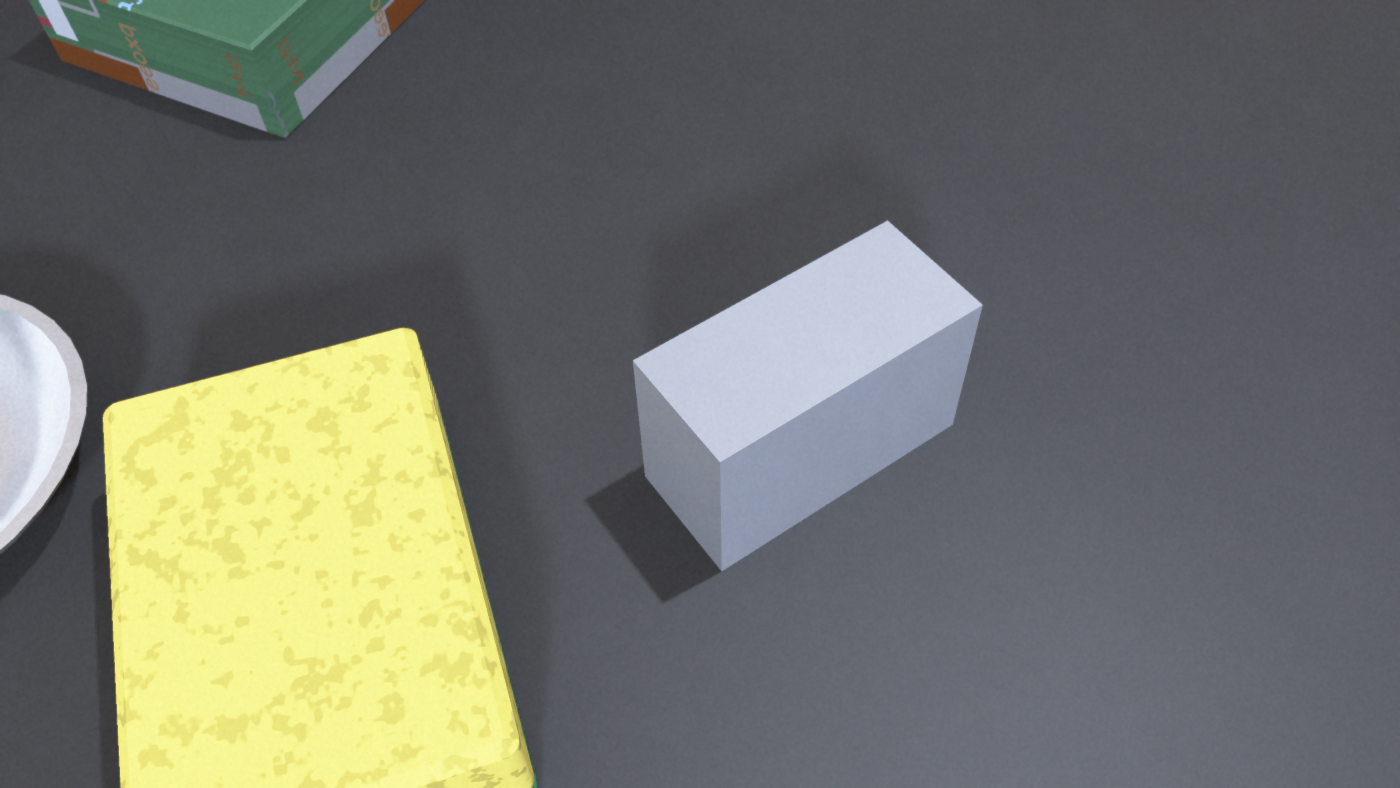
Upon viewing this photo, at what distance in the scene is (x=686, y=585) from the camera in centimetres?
21.9

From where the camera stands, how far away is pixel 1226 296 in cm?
25.8

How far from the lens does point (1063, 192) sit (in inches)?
10.92

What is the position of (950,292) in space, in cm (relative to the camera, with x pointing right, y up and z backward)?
(4.4, 1.8, -21.2)

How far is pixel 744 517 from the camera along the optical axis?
211 mm

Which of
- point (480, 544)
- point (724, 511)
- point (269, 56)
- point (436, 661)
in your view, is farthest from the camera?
point (269, 56)

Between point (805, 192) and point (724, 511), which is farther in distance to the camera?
point (805, 192)

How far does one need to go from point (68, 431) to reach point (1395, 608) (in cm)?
24.2

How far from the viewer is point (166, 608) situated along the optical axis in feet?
0.619

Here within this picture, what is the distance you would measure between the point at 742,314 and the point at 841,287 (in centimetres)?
1.9

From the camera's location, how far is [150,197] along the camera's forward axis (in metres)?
0.283

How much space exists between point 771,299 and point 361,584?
0.274 feet

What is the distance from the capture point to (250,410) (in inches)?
8.32

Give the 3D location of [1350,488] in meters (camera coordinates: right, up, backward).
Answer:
(0.123, -0.018, -0.228)

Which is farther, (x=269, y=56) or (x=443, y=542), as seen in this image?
(x=269, y=56)

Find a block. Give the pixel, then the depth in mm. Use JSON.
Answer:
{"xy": [803, 390], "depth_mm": 200}

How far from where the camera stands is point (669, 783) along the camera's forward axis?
0.648ft

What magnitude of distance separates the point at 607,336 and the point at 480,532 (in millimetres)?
52
